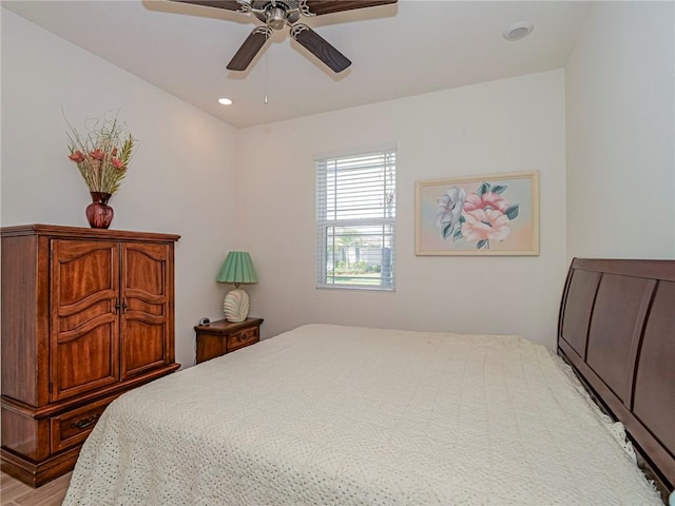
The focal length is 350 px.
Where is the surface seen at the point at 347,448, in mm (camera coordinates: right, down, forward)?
(30, 595, 1056)

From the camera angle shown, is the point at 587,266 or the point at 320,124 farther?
the point at 320,124

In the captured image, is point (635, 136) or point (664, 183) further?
point (635, 136)

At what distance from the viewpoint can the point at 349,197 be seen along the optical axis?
3484mm

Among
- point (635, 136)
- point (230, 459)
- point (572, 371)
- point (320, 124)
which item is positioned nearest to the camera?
point (230, 459)

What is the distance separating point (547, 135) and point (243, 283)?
120 inches

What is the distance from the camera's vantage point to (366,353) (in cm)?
209

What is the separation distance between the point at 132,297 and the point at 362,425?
6.39 ft

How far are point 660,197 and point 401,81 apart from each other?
2126 millimetres

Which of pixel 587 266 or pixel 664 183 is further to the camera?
pixel 587 266

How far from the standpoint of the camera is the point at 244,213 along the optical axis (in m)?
3.95

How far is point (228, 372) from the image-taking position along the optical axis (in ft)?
5.65

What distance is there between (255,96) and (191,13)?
1096mm

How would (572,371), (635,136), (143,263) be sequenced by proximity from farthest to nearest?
(143,263) > (572,371) > (635,136)

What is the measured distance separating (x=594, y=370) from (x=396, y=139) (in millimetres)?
2395

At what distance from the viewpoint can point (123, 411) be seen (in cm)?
137

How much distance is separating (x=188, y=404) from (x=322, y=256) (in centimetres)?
233

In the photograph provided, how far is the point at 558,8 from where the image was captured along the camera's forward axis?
2035 mm

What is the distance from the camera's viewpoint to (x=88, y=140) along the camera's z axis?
2.50 meters

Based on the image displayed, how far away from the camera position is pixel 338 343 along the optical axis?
2.33m

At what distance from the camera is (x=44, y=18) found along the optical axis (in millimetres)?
2156

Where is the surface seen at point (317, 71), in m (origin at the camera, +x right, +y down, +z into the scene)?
(-0.15, -1.44, 2.74)

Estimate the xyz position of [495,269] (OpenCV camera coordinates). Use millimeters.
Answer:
(1302, 135, 2867)
